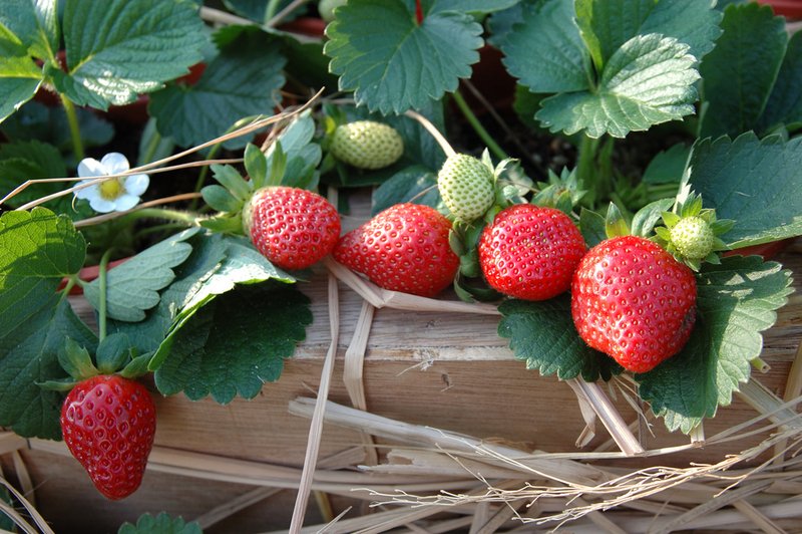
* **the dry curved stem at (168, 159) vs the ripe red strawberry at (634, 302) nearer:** the ripe red strawberry
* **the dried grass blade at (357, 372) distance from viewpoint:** 0.395 m
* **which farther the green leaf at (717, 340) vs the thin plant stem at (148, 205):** the thin plant stem
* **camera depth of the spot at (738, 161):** 0.382 m
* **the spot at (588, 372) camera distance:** 0.368 m
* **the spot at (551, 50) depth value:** 0.426 m
